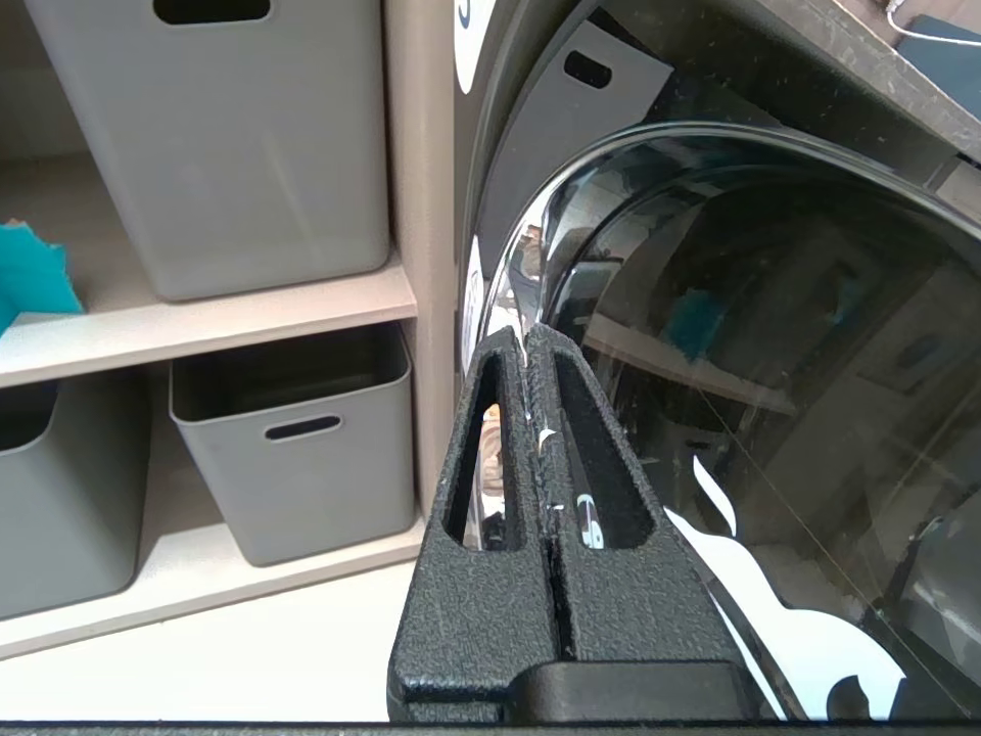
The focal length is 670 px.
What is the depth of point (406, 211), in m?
0.600
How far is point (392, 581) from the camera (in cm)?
91.6
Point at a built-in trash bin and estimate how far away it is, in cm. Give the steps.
Location: (278, 473)
Edges: (199, 466), (410, 428)
Size in the image = sqrt((410 - 199)^2 + (466 - 428)^2) = 214 px
Physical size: about 23.3 cm
Depth = focal length * physical size / size in the image = 670 * 23.3 / 214 = 72.9 cm
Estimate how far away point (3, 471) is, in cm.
65.4
